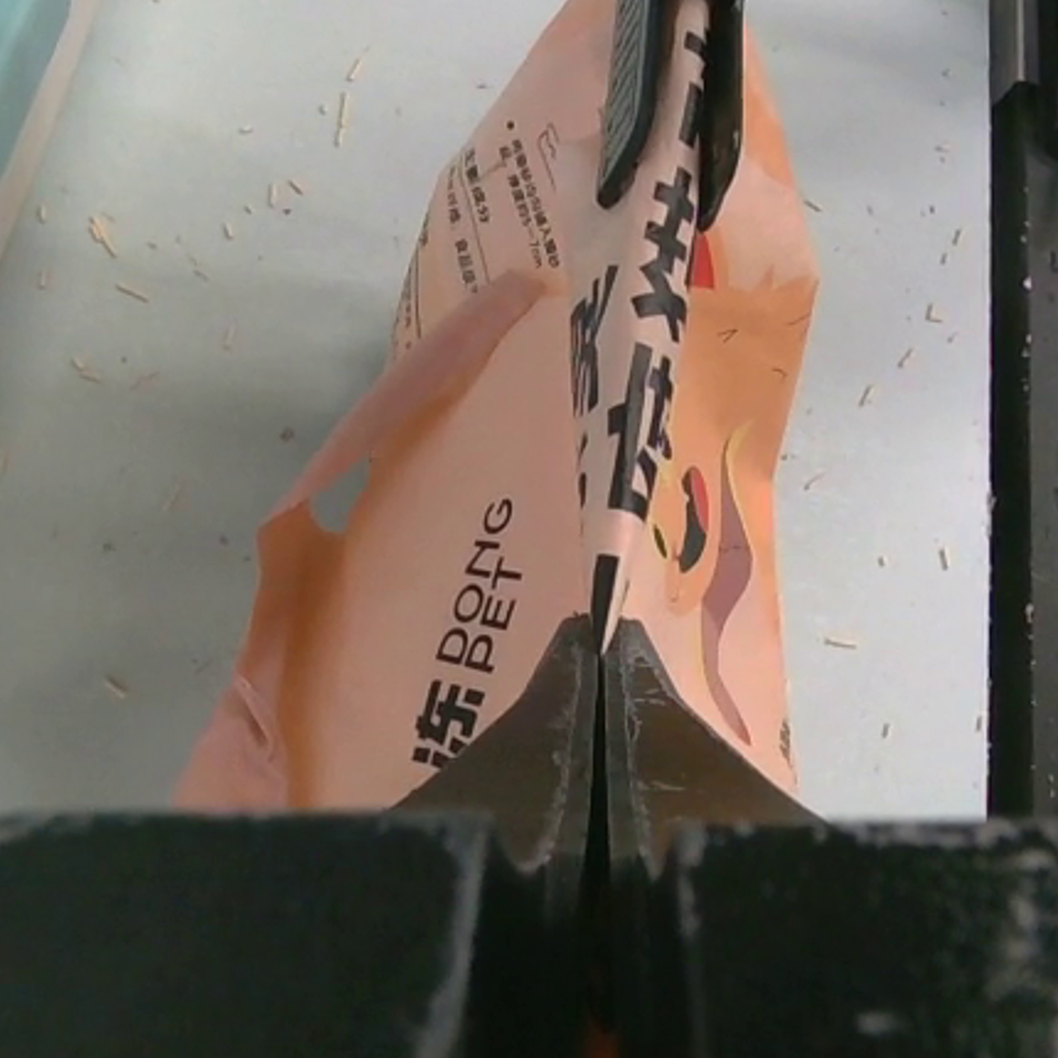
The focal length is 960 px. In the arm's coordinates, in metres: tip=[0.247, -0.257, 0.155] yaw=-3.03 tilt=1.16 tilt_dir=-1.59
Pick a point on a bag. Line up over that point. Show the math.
Bag: pixel (569, 424)
Spot straight below the gripper: (601, 613)
Offset right in the picture ~ -0.005 m
Offset up in the picture ~ 0.031 m
Picture right, in the arm's axes = (cos(yaw), sin(yaw)) = (cos(-3.03), sin(-3.03)) = (-0.994, -0.111)
Picture up, in the arm's axes = (-sin(yaw), cos(yaw)) = (0.111, -0.994)
Move = offset right * picture right + offset up * picture up = -0.005 * (-0.994, -0.111) + 0.031 * (0.111, -0.994) = (0.008, -0.030) m
New position = tip + move = (0.247, -0.257) + (0.008, -0.030) = (0.255, -0.287) m
Length of the move = sqrt(0.008**2 + (-0.030)**2) = 0.031 m
Lined up before the move (within 0.02 m)? 0.031 >= 0.02, so no
